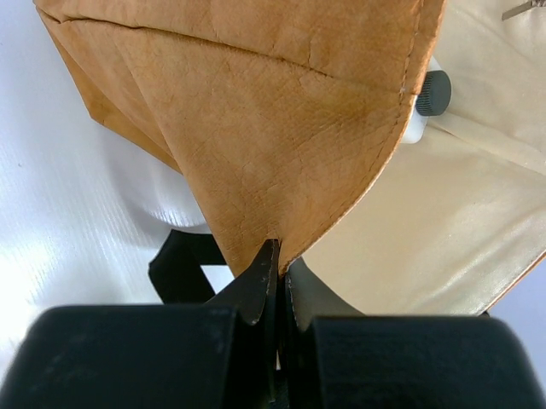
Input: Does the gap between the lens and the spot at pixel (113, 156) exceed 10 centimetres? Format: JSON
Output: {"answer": true}
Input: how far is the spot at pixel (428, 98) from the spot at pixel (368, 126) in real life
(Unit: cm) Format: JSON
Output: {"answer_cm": 18.9}
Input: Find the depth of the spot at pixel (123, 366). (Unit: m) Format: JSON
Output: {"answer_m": 0.031}
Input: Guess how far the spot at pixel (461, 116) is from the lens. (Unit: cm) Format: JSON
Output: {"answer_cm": 27.7}
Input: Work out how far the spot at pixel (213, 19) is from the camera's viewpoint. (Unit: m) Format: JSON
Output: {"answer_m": 0.123}
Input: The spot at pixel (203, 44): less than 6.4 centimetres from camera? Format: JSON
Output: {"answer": false}
